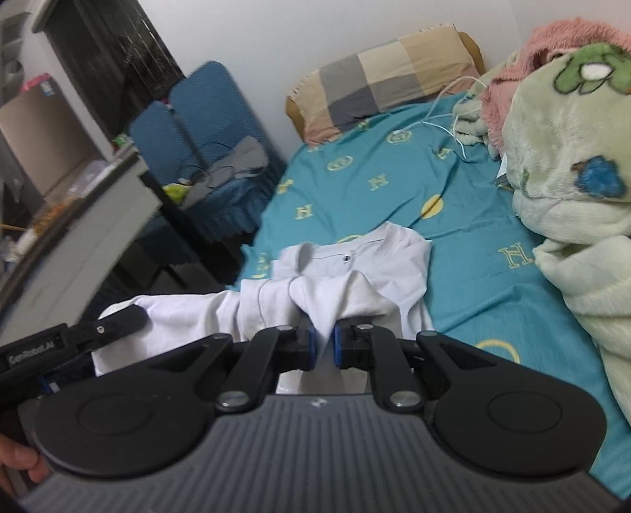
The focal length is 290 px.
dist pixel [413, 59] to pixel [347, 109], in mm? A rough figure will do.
approximately 308mm
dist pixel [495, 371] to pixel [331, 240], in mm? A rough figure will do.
approximately 514mm
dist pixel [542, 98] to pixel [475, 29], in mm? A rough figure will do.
approximately 981mm
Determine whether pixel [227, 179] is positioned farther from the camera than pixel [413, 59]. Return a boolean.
true
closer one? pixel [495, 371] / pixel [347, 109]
pixel [495, 371]
